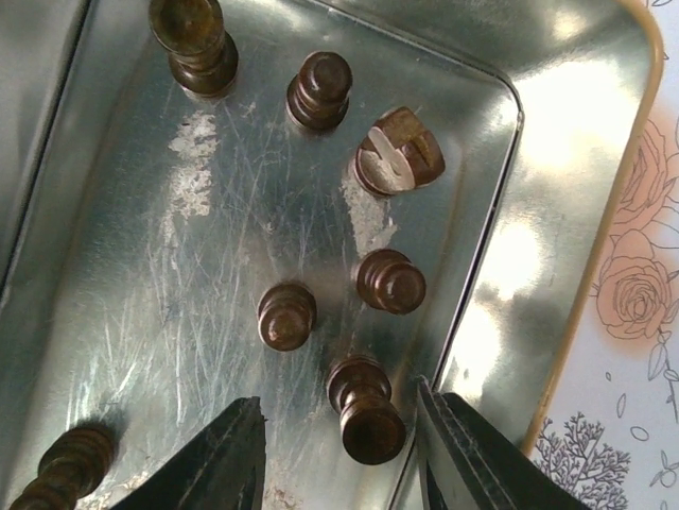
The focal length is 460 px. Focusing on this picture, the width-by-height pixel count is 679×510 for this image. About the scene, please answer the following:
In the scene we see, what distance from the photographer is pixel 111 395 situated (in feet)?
0.39

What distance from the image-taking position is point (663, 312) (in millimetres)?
144

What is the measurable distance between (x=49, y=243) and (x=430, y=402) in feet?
0.32

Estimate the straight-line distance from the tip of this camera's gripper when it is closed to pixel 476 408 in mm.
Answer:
34

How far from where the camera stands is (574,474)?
144 mm

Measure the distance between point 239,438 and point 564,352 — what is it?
60 millimetres

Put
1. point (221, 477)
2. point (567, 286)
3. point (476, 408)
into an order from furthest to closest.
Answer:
point (476, 408) → point (567, 286) → point (221, 477)

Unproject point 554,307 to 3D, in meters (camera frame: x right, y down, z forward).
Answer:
(0.042, 0.010, 0.089)

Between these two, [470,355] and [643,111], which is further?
[470,355]

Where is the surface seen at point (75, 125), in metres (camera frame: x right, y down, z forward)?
(-0.065, -0.032, 0.112)

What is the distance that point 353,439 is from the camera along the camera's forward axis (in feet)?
0.32

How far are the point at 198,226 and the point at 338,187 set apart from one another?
0.125 feet

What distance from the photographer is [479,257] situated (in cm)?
12.9

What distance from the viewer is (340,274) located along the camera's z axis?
0.12 m

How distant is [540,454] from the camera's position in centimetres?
14.2

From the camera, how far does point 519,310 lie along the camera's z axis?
4.07 inches

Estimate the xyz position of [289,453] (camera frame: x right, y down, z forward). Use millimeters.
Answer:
(-14, 56, 127)

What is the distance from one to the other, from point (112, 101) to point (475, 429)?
0.11 m

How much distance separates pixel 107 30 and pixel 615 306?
0.533ft

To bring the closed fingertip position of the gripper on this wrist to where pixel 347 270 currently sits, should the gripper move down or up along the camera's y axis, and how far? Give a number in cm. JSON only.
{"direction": "up", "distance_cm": 3.1}

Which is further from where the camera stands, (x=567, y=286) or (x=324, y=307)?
(x=324, y=307)

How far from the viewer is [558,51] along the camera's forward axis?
3.92 inches

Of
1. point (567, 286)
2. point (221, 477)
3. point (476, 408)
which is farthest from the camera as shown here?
point (476, 408)

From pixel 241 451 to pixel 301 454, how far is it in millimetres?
56

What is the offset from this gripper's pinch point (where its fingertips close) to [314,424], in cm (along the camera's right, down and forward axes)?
(-0.9, 1.3, 3.2)

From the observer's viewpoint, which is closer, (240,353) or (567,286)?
(567,286)

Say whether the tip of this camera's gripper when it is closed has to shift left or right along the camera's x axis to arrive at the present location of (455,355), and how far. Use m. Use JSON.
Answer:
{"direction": "right", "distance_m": 0.030}
